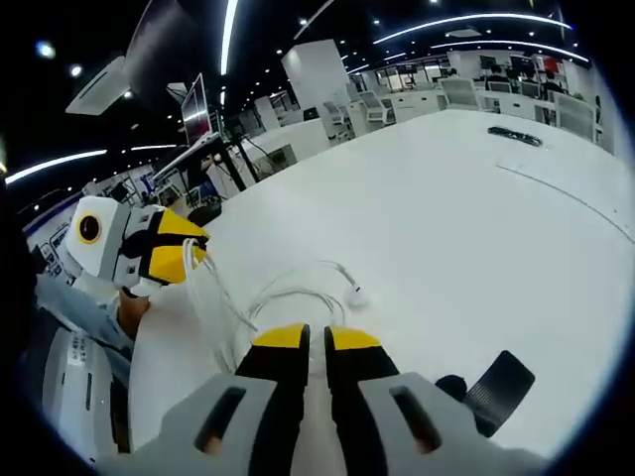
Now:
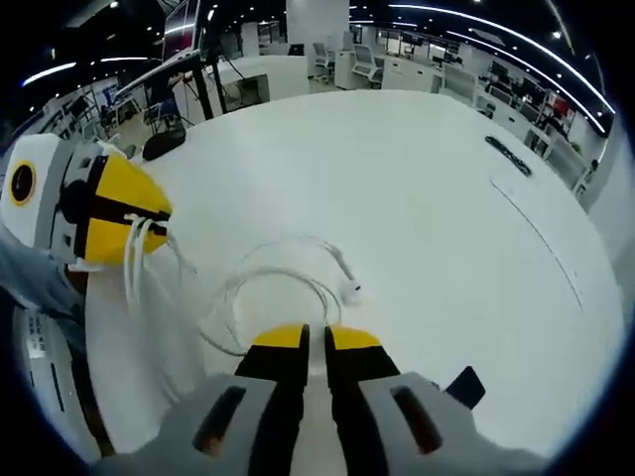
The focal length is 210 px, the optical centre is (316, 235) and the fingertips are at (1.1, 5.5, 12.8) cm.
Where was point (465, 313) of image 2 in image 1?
[488, 296]
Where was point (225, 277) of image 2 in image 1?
[250, 303]
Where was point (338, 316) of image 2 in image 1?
[342, 320]
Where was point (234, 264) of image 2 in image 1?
[259, 292]
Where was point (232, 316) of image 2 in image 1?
[253, 333]
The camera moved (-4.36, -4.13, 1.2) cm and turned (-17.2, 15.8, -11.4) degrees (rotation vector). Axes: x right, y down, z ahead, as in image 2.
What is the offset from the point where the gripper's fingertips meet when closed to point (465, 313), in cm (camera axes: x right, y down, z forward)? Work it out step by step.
In image 1: (488, 296)
Lens distortion: too large to triangulate
Depth ≈ 13.4 cm
Right of the camera ≈ 12.5 cm
Down from the camera ≈ 6.6 cm
Offset = (right, down, depth) - fingertips = (12.5, 6.6, 13.4) - (1.1, 5.5, 12.8) = (11.4, 1.1, 0.6) cm
Is that point where the fingertips would close? no
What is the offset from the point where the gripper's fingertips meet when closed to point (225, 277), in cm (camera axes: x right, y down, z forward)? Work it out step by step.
In image 1: (250, 303)
Lens distortion: small
With the camera's turn undone = (250, 303) rotated by (17.2, -15.8, 11.4) degrees = (176, 221)
Parallax in y = 221 - 277 = -56 px
Pixels from centre = 221 - 235 = -14 px
Depth = (focal length · move down - pixels from centre · move ahead) / parallax = (210 · (-4.13) - (-14) · 1.2) / (-56) = (-867.3 - (-16.8)) / (-56) = -850.5 / (-56) = 15.2 cm
Right of the camera ≈ -7.1 cm
Down from the camera ≈ 3.3 cm
Offset = (right, down, depth) - fingertips = (-7.1, 3.3, 15.2) - (1.1, 5.5, 12.8) = (-8.2, -2.2, 2.4) cm
Is that point where the fingertips would close? no
